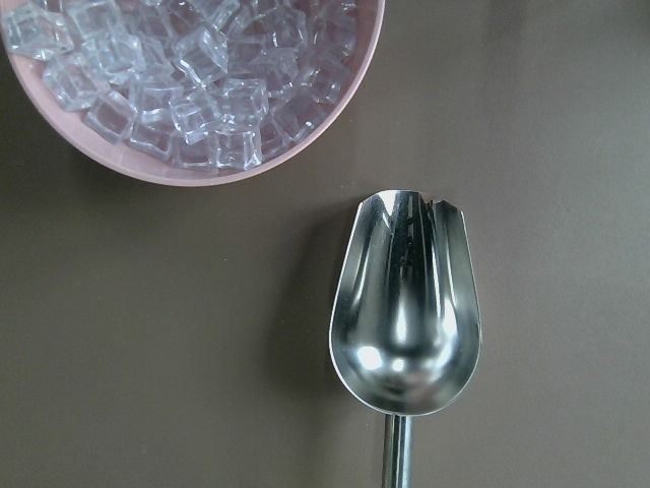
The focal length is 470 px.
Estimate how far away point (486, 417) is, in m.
0.351
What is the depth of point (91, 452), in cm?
36.2
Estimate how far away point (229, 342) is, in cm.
35.2
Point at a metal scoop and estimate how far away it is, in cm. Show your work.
Location: (404, 329)
Endpoints: (330, 339), (480, 339)
Span in the image = 480 - 330 = 150 px
Physical span ~ 9.9 cm
Depth = focal length * physical span / span in the image = 470 * 9.9 / 150 = 31.0 cm
